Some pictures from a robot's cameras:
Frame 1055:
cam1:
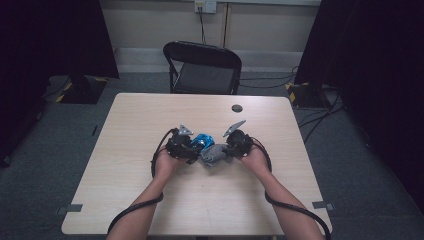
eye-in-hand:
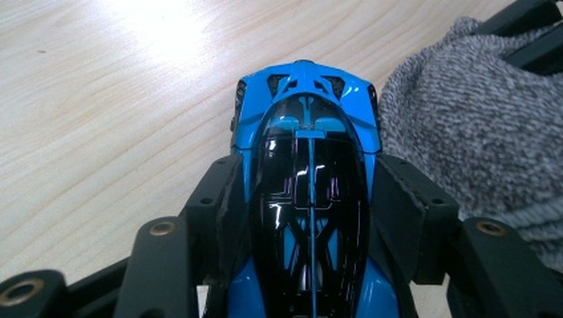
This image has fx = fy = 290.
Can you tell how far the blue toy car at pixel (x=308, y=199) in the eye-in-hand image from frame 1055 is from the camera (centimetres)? 8.7
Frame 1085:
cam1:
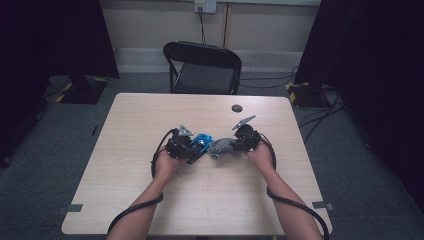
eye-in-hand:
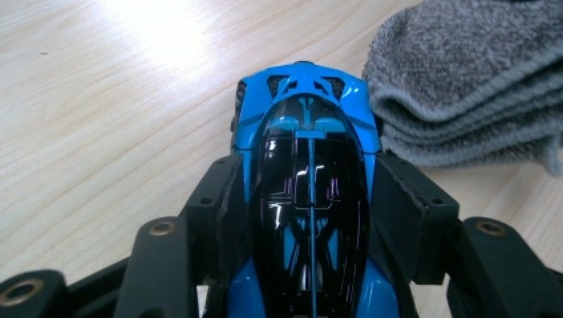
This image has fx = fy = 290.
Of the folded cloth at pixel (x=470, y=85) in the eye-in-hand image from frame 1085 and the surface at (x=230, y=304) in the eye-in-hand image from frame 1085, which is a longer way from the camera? folded cloth at pixel (x=470, y=85) in the eye-in-hand image from frame 1085
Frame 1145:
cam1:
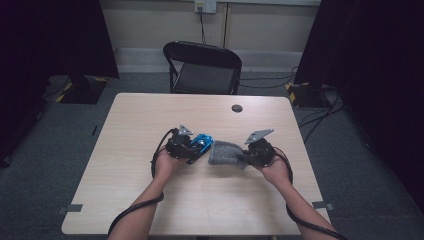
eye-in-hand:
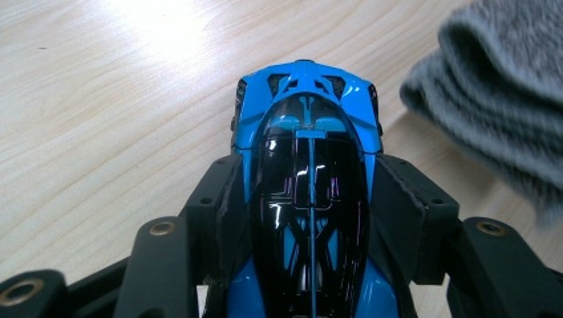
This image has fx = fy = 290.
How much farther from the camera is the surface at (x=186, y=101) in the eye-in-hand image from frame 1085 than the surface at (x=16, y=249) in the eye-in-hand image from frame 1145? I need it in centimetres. 4.3
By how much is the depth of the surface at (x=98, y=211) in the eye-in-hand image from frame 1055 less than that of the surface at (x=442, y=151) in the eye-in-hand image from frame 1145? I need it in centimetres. 2.2
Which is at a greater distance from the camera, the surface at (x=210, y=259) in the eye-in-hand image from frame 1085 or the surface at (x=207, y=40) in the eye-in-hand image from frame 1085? surface at (x=207, y=40) in the eye-in-hand image from frame 1085
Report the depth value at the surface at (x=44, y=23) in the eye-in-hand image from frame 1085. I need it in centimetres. 19.0
